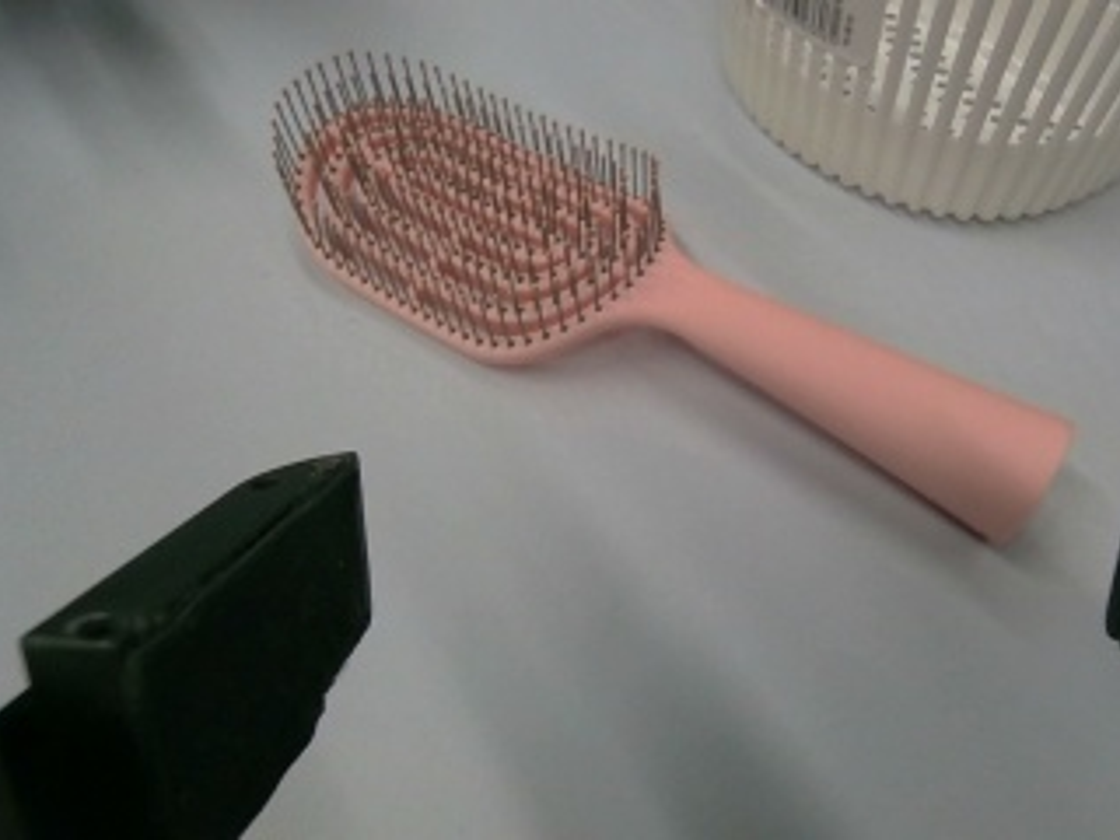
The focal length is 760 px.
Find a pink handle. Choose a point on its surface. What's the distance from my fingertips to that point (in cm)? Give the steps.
Where the fingertips would meet: pixel (720, 464), depth: about 11.2 cm
Pink handle: pixel (967, 446), depth: about 16.2 cm
Forward = object depth - fingertip depth = 16.2 - 11.2 = 5.0 cm
Right of the fingertips: about 5.7 cm
Down from the fingertips: about -0.1 cm
Total distance = sqrt(forward^2 + right^2 + down^2) = sqrt(5.0^2 + 5.7^2 + (-0.1)^2) = 7.6 cm
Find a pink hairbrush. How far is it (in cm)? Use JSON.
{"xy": [477, 215], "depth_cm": 22.1}
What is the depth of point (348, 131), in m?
0.233
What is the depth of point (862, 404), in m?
0.170
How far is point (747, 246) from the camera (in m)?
0.228
